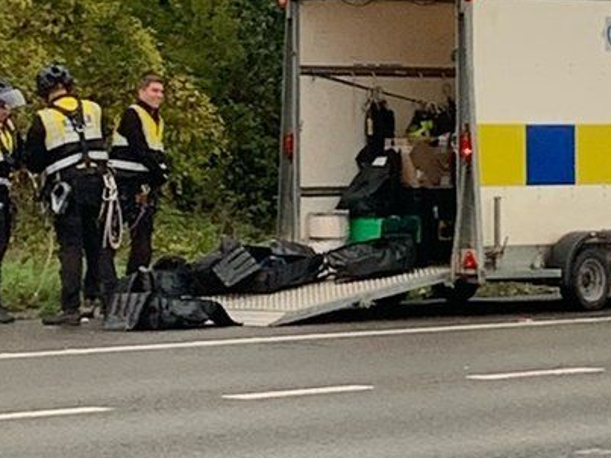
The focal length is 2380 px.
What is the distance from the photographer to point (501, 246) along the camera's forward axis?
17.5m

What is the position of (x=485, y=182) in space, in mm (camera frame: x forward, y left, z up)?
(17386, -1322, 338)

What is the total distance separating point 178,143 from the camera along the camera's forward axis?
26.5 metres

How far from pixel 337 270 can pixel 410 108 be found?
6.94 feet

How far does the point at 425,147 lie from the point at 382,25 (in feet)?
3.74

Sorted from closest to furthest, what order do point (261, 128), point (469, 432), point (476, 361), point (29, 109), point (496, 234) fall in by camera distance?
1. point (469, 432)
2. point (476, 361)
3. point (496, 234)
4. point (29, 109)
5. point (261, 128)

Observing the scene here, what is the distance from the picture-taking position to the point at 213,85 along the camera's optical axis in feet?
93.8

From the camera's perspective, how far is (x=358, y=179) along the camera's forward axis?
18787 millimetres

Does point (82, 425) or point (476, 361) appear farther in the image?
point (476, 361)

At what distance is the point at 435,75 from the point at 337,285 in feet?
8.42

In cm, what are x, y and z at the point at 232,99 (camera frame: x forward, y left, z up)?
(2884, 88, 157)

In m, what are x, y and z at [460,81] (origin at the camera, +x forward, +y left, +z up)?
(17.27, -1.13, 1.08)

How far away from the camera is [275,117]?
28.9 meters

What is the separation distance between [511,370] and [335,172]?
532cm

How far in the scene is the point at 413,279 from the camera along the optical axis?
17.5 meters

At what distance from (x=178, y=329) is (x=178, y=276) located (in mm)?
663

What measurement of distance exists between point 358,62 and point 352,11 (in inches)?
16.6

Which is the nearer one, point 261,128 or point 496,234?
point 496,234

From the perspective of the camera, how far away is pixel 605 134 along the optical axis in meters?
18.2

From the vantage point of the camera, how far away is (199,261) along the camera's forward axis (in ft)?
57.6

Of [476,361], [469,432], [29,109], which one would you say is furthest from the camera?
[29,109]

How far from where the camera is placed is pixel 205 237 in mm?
23456

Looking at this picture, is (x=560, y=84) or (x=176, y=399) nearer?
(x=176, y=399)
